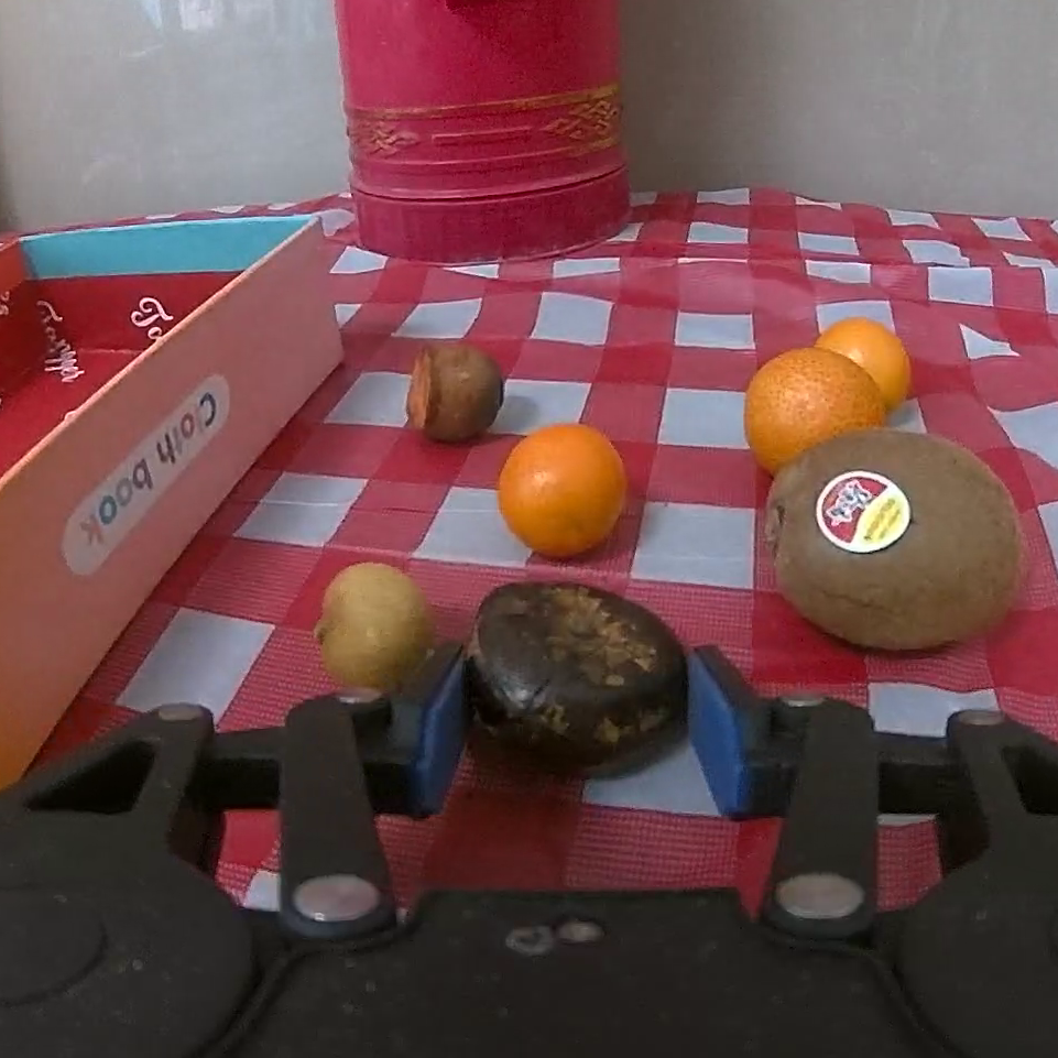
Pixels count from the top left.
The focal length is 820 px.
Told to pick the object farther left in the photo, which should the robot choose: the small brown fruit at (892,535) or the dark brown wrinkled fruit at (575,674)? The dark brown wrinkled fruit
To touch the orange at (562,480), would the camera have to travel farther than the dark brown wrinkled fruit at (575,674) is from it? Yes
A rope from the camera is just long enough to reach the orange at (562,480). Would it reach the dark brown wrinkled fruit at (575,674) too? Yes
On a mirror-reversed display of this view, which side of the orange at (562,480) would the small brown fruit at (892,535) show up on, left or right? Left
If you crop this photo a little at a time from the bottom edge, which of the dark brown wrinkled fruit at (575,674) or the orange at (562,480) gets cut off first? The dark brown wrinkled fruit
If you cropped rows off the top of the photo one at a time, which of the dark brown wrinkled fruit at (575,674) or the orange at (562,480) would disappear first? The orange
